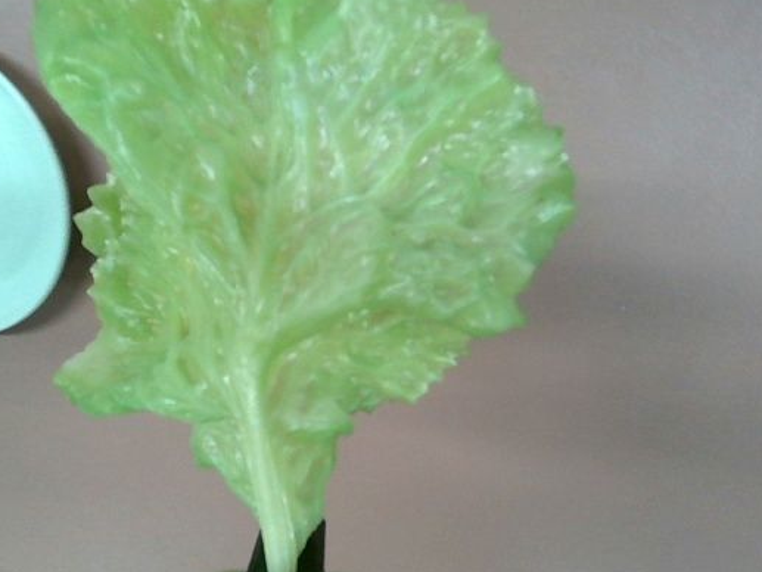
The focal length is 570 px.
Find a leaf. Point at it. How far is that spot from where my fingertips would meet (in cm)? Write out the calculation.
Where the fingertips would meet: pixel (296, 552), depth ≈ 16.4 cm
Leaf: pixel (302, 226), depth ≈ 11.7 cm
Ahead = object depth - fingertip depth = 11.7 - 16.4 = -4.7 cm
Right of the fingertips ≈ 0.4 cm
Down from the fingertips ≈ -8.4 cm
Distance = √(ahead² + right² + down²) = √((-4.7)² + 0.4² + (-8.4)²) = 9.6 cm
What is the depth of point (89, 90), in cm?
10.7
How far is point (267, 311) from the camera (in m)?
0.119
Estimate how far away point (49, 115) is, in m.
0.368
